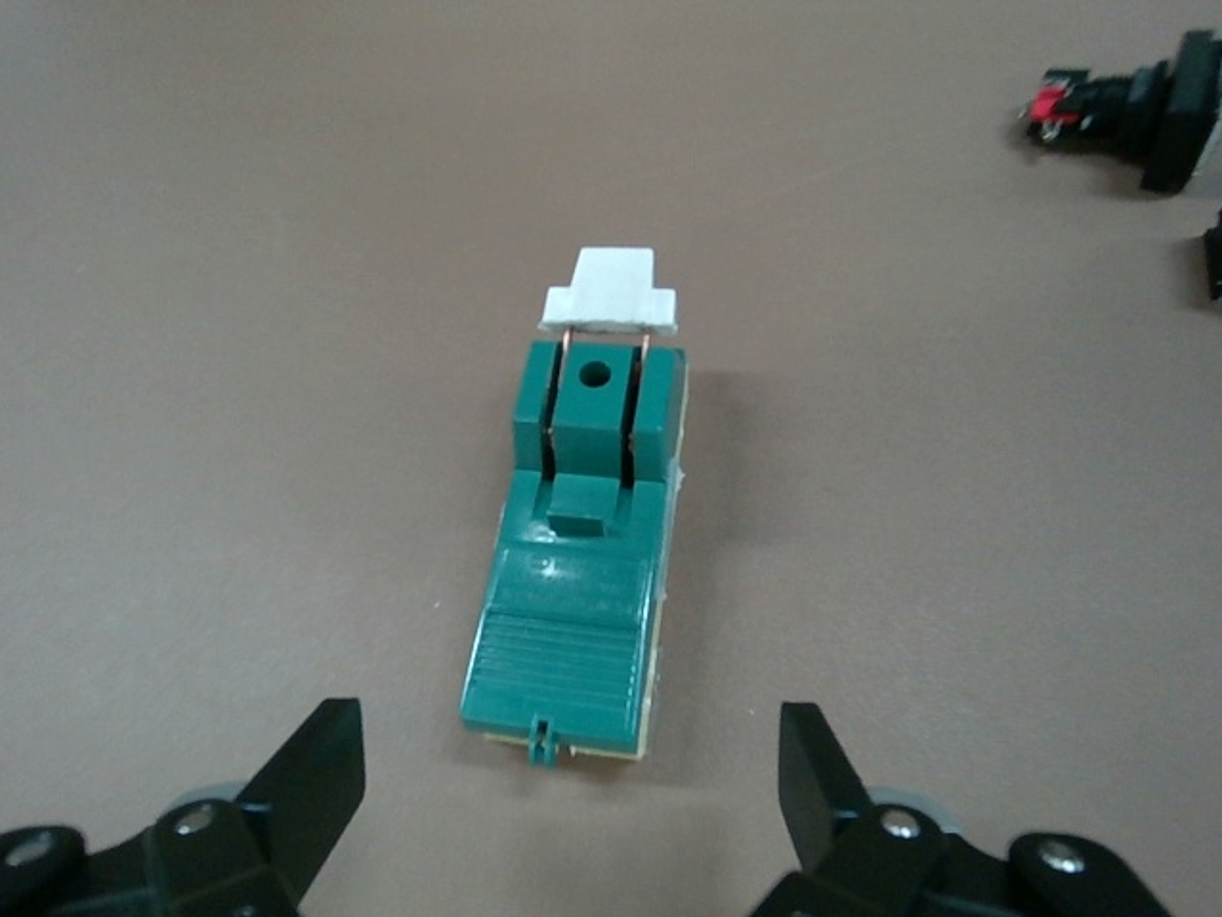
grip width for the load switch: 0.05 m
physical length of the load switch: 0.14 m
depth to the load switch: 0.19 m
